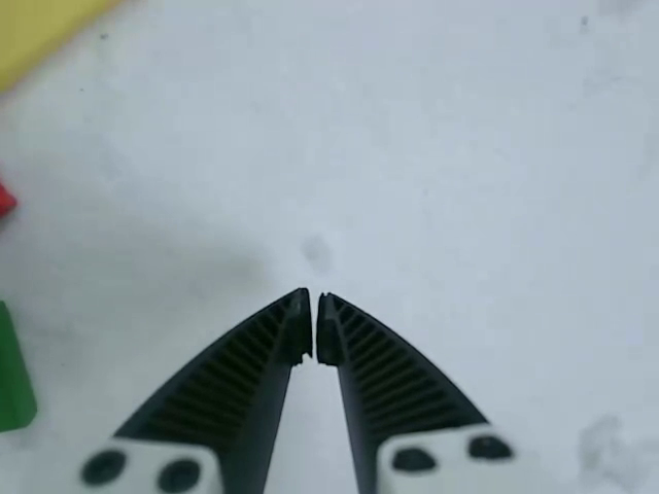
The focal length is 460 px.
> Distance from the point at <214, 205> to the point at <286, 409> in cm? Just the number.
7.0
> Camera-to-point at <63, 206> range in cm? Just the number.
12.6
> Give me the range from the camera to the point at <642, 157>. (in cm) Just the number.
16.1
> nearer the camera? the point at <371, 455> or the point at <286, 409>
point at <371, 455>
